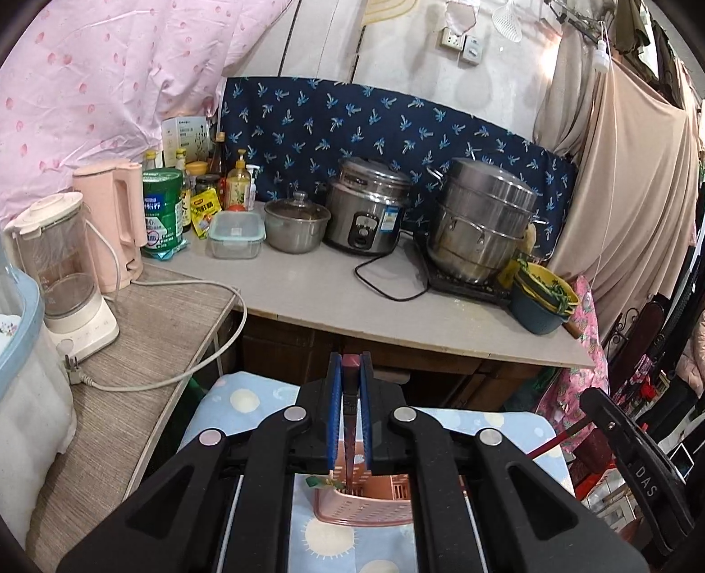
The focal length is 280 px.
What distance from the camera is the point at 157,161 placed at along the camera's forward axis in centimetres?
63.8

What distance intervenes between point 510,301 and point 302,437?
2.796ft

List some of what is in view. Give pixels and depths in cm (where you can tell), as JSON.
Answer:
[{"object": "blender", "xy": [66, 275]}, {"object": "blue dotted tablecloth", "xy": [241, 401], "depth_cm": 38.4}, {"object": "pink perforated utensil basket", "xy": [363, 514], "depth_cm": 22.3}, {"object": "counter", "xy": [313, 288], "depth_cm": 62.7}, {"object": "rice cooker", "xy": [365, 214], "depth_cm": 73.2}, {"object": "steamer pot", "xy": [480, 221], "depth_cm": 64.2}]

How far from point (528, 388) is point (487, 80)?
4.108ft

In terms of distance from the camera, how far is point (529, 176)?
2.882 ft

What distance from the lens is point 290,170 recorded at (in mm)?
982

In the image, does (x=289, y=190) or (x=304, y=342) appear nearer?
(x=304, y=342)

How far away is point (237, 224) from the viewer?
668 mm

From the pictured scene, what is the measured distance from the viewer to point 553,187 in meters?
0.837

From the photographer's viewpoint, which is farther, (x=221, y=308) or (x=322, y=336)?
(x=322, y=336)

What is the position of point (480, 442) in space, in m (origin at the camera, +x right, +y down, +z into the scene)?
(0.034, 0.042, 0.060)

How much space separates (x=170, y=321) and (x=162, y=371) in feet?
0.358

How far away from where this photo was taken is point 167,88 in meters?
0.509

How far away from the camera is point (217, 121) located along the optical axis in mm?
850

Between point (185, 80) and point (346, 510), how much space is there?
1044 millimetres

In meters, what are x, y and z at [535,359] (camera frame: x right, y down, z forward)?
(0.476, 0.188, 0.588)

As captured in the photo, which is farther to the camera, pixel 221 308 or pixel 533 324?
pixel 533 324

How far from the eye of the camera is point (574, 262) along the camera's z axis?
2.935ft
